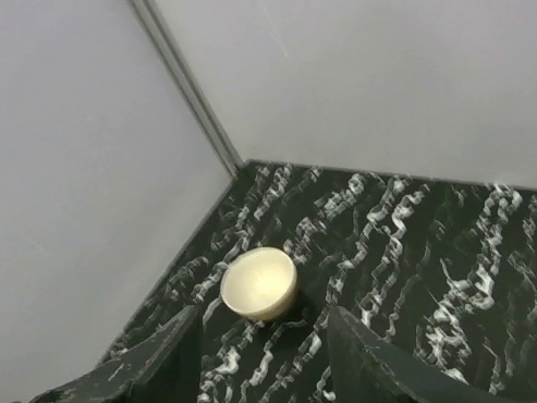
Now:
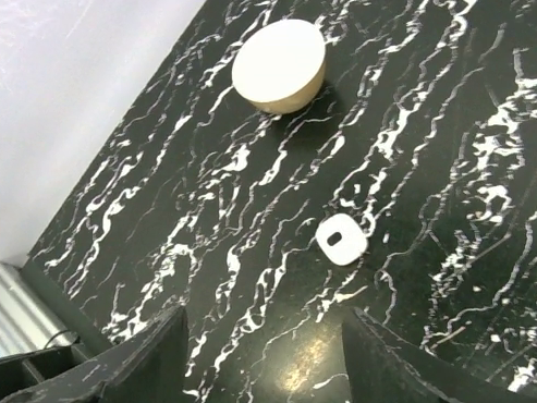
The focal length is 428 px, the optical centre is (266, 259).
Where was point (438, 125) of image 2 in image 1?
[395, 322]
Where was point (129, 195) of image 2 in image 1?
hidden
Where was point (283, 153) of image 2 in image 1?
[268, 353]
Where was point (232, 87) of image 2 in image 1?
[221, 301]
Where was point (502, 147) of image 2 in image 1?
[449, 335]
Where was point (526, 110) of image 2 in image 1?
[460, 304]
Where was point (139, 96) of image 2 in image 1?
[138, 309]
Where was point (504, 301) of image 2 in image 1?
out of view
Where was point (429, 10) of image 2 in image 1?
[371, 233]
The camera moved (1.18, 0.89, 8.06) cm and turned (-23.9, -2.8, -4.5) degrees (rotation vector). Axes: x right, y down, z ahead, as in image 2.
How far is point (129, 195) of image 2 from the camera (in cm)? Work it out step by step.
Match in image 1: hidden, so can't triangulate
Depth by eye ≈ 61.7 cm
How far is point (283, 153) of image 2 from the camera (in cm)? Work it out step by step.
Match in image 1: (268, 353)
Lens distortion: small
With the camera's turn undone = (268, 353) rotated by (23.9, 2.8, 4.5) degrees = (289, 173)
Disparity in y = 173 − 153 = 20 px
Pixels from centre = 173 − 259 = -86 px
Depth = (focal length × move down − pixels from centre × move ahead) ÷ disparity = (428 × 0.89 − (-86) × 8.06) ÷ 20 = (380.92 − (-693.16)) ÷ 20 = 1074.08 ÷ 20 = 53.7 cm
